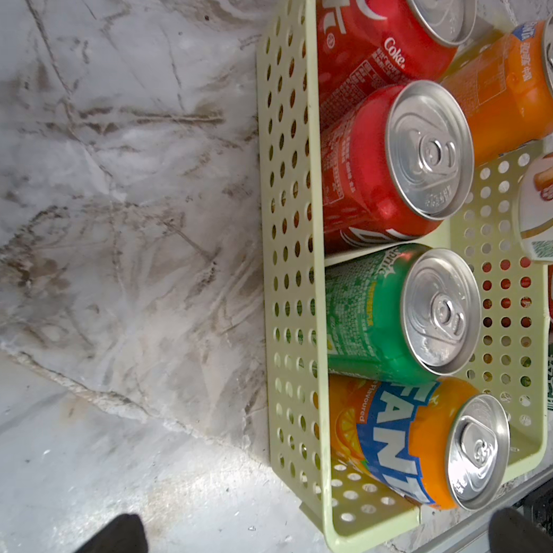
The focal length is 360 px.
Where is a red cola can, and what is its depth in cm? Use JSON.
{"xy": [398, 150], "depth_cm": 14.8}
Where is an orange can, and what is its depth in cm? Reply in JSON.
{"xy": [518, 89], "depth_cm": 20.5}
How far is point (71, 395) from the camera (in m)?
0.186
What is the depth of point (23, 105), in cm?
17.3
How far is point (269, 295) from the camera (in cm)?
22.9
